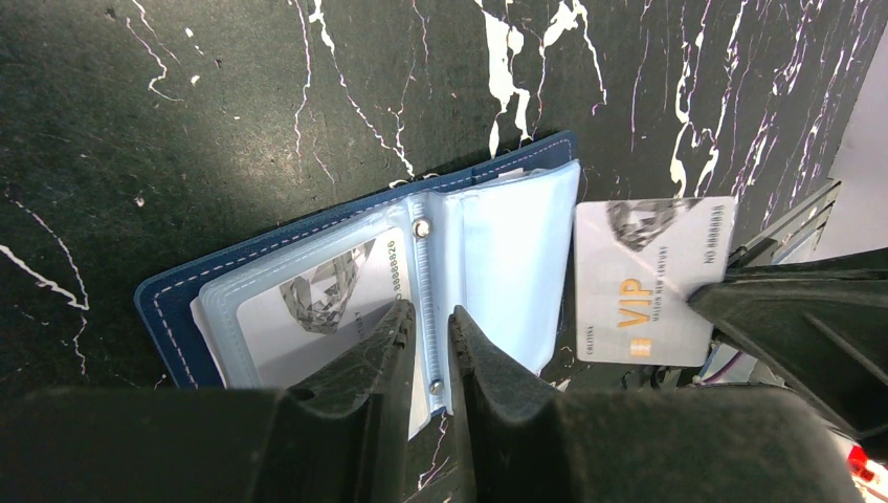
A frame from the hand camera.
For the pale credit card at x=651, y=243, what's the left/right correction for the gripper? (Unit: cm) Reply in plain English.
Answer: Compared with the fingertips, the pale credit card at x=651, y=243 sits off to the side by 8.4 centimeters right.
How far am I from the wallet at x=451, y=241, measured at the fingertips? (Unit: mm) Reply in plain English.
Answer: The wallet at x=451, y=241 is located 24 millimeters from the end effector's fingertips.
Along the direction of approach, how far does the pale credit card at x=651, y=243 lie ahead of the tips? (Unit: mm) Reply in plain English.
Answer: The approach depth from the fingertips to the pale credit card at x=651, y=243 is about 30 millimeters.
